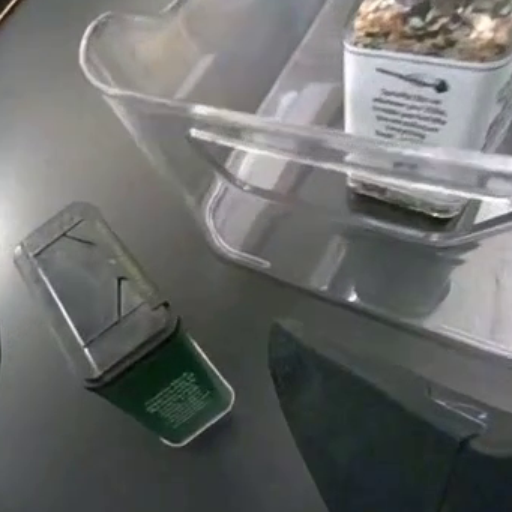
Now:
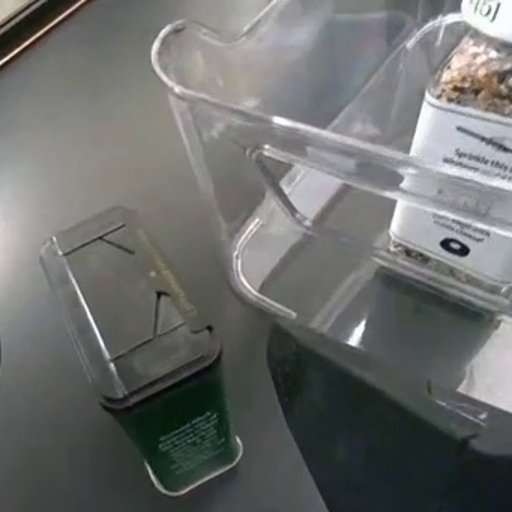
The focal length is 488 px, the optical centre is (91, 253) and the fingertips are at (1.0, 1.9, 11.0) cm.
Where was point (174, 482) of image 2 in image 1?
[175, 435]
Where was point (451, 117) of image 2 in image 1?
[369, 61]
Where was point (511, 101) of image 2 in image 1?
[417, 39]
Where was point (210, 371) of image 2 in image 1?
[172, 341]
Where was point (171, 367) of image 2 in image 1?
[136, 344]
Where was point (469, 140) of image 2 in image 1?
[390, 79]
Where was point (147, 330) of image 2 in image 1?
[112, 314]
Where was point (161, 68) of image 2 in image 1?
[89, 69]
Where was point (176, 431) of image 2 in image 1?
[158, 394]
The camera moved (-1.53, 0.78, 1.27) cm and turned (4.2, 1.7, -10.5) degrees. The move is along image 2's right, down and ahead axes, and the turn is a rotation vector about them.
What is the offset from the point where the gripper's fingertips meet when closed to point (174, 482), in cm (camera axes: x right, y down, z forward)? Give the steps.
In image 1: (175, 435)
Lens distortion: small
With the camera's turn undone = (175, 435) rotated by (-4.2, -1.7, 10.5) degrees = (124, 487)
Disparity in x = 124 - 174 = -50 px
Pixels from centre = 124 - 91 = 33 px
Depth = (focal length * move right - pixels from centre * move ahead) / disparity = (488 * (-1.53) - 33 * 1.27) / (-50) = (-746.64 - 41.91) / (-50) = -788.55 / (-50) = 15.8 cm
Right of the camera = (x - centre x) * depth / focal length = (174 - 91) * 15.8 / 488 = 2.7 cm
Down from the camera = (y - centre y) * depth / focal length = (482 - 253) * 15.8 / 488 = 7.4 cm
Offset = (right, down, depth) - fingertips = (2.7, 7.4, 15.8) - (1.0, 1.9, 11.0) = (1.7, 5.5, 4.8) cm
Would the fingertips close on that exact spot? no
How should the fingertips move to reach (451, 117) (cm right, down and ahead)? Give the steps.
In image 1: (369, 61)
Lens distortion: small
With the camera's turn undone = (369, 61) rotated by (-4.2, -1.7, 10.5) degrees = (370, 154)
Disparity in x = 370 - 451 = -81 px
Pixels from centre = 370 - 91 = 279 px
Depth = (focal length * move right - pixels from centre * move ahead) / disparity = (488 * (-1.53) - 279 * 1.27) / (-81) = (-746.64 - 354.33) / (-81) = -1100.97 / (-81) = 13.6 cm
Right of the camera: about 10.2 cm
Down from the camera: about -3.8 cm
Offset = (right, down, depth) - fingertips = (10.2, -3.8, 13.6) - (1.0, 1.9, 11.0) = (9.2, -5.7, 2.6) cm
Would the fingertips close on that exact spot? no
